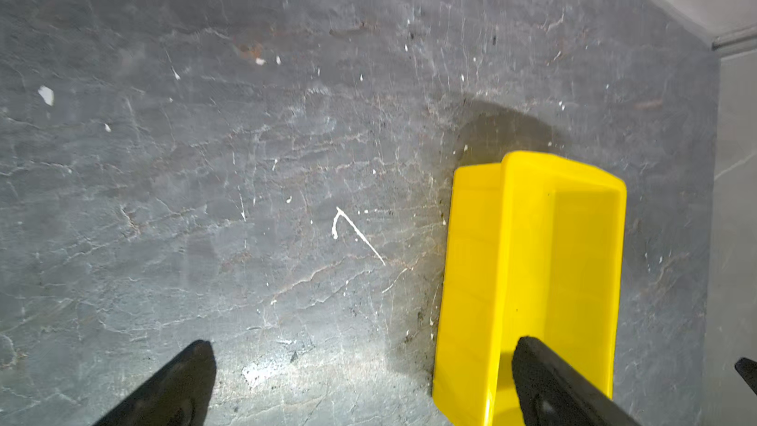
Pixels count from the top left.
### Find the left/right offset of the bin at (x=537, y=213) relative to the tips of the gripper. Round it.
Estimate: 21 cm right.

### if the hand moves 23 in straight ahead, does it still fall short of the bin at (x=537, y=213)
no

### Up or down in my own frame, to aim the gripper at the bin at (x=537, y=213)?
The gripper should go down.

